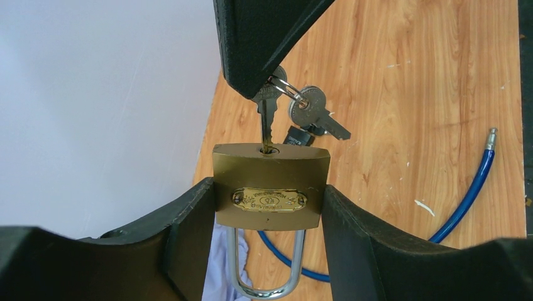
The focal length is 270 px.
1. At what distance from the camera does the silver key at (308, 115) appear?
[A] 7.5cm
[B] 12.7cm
B
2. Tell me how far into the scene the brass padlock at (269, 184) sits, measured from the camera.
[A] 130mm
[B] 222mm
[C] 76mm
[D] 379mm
A
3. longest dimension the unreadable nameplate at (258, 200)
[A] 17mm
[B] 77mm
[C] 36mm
C
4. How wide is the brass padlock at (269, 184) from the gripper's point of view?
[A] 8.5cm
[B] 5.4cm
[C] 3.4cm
B
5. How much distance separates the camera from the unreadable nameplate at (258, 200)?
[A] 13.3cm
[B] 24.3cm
A
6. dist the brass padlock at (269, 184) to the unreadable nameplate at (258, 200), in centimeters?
1.0cm.
